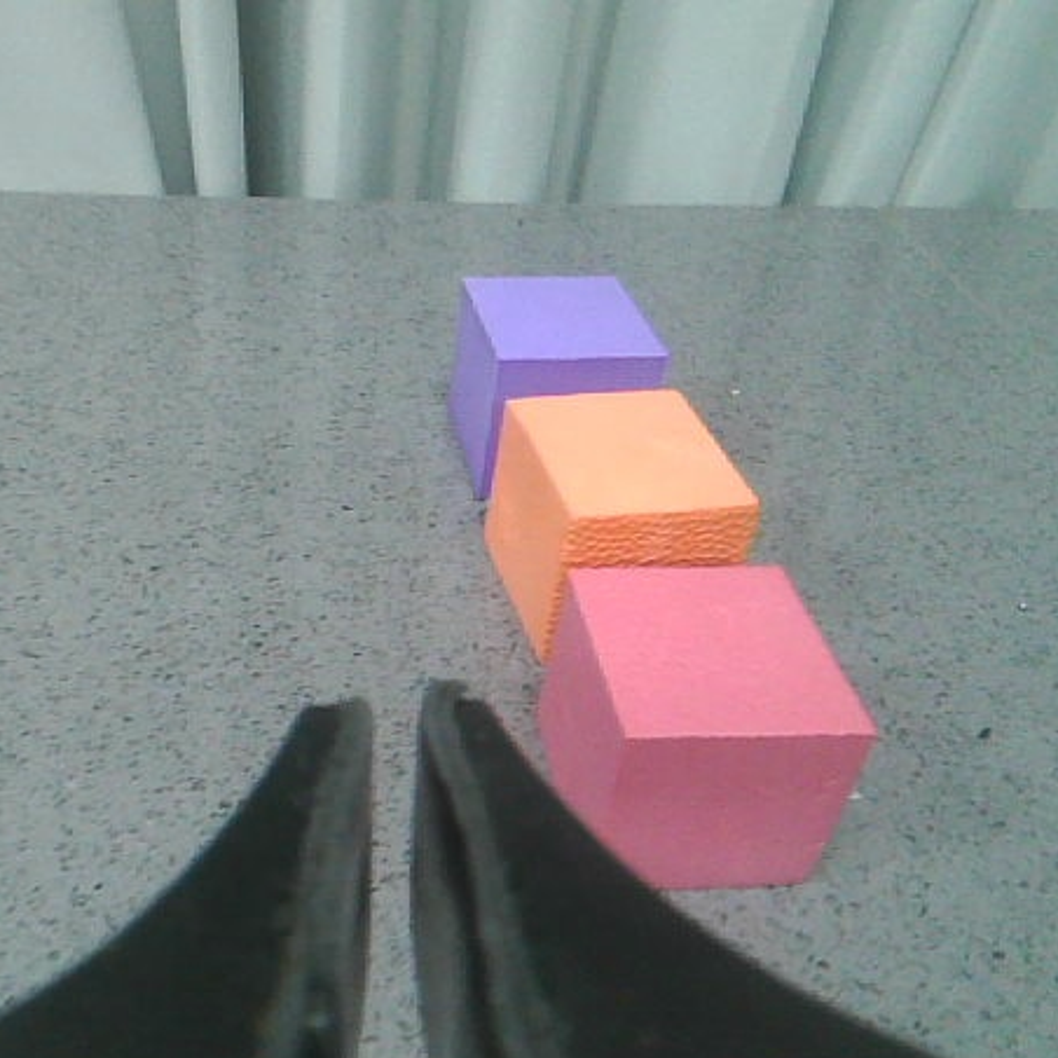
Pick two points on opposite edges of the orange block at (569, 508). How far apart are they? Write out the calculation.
Physical size ≈ 8.2 cm
Edges: (488, 549), (712, 437)
Apparent size = √((712 − 488)² + (549 − 437)²) = 250 px
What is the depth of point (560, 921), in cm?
7.1
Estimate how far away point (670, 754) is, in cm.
25.9
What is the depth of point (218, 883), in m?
0.076
